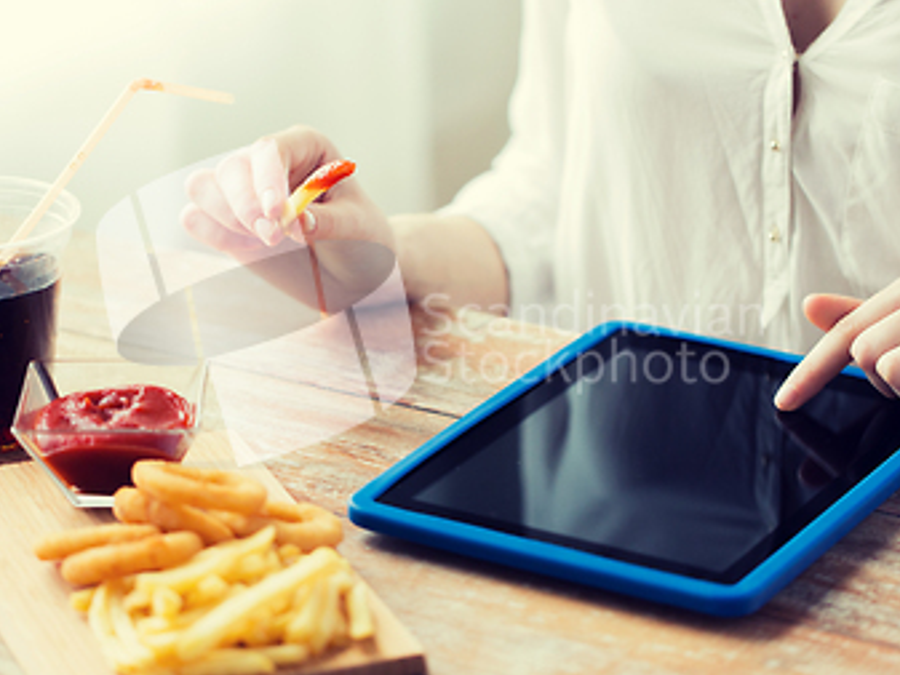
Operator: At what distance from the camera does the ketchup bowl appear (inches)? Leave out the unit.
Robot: 32.7
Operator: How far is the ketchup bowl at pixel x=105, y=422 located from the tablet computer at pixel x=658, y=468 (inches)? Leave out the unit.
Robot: 9.3
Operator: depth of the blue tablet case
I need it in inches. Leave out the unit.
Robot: 30.0
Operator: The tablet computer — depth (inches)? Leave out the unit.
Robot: 33.0
